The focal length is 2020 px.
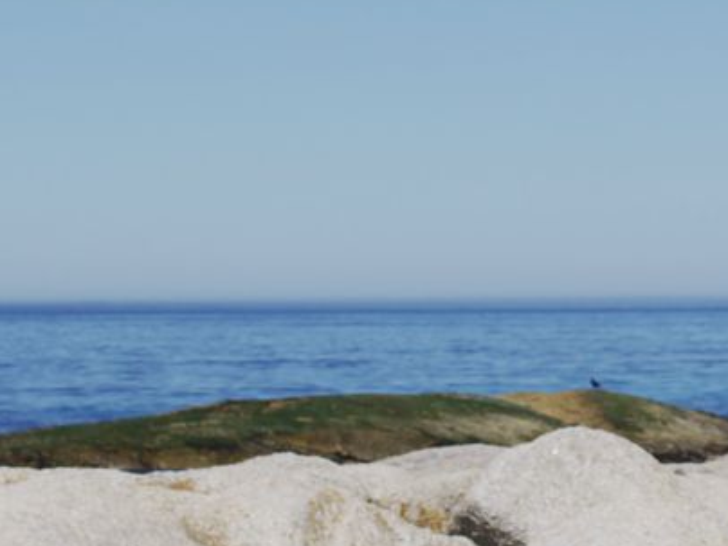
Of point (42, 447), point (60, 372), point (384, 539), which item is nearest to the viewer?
point (384, 539)

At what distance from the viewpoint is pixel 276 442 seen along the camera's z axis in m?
27.9

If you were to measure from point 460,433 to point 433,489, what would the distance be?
603 inches

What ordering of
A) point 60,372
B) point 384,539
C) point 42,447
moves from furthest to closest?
1. point 60,372
2. point 42,447
3. point 384,539

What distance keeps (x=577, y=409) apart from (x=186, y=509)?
18821 mm

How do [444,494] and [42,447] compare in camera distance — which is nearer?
[444,494]

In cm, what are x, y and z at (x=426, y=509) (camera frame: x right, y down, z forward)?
(40, 152, 1305)

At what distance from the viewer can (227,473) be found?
1369 centimetres

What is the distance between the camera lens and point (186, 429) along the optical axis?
28.0 metres

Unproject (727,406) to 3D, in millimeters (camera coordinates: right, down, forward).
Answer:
(9946, 3662, 55011)

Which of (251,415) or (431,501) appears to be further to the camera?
(251,415)

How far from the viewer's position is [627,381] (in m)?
70.4

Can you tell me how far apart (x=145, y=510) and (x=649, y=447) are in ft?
58.5

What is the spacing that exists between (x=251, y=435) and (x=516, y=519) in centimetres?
1586

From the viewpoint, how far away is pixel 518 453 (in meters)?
12.6

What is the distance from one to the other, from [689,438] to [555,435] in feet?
60.2

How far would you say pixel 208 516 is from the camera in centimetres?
1242

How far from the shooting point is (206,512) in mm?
12446

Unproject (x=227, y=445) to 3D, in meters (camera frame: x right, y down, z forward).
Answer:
(-1.83, 2.34, 27.59)

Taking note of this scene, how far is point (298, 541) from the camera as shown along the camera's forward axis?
39.9 feet

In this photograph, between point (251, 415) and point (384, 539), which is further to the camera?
point (251, 415)

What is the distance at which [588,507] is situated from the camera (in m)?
11.7

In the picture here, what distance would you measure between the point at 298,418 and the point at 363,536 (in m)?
16.6
